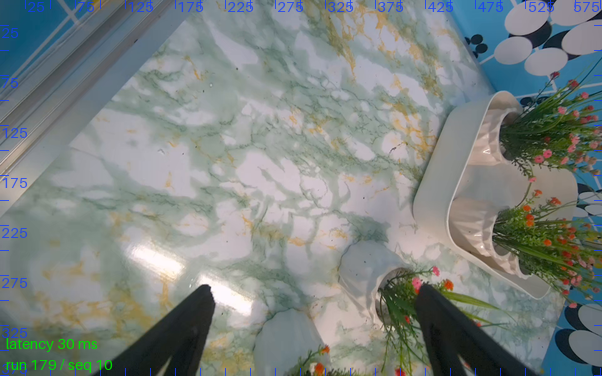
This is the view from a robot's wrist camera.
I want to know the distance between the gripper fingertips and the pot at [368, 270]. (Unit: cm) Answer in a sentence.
The distance from the fingertips to the pot at [368, 270] is 20.9 cm.
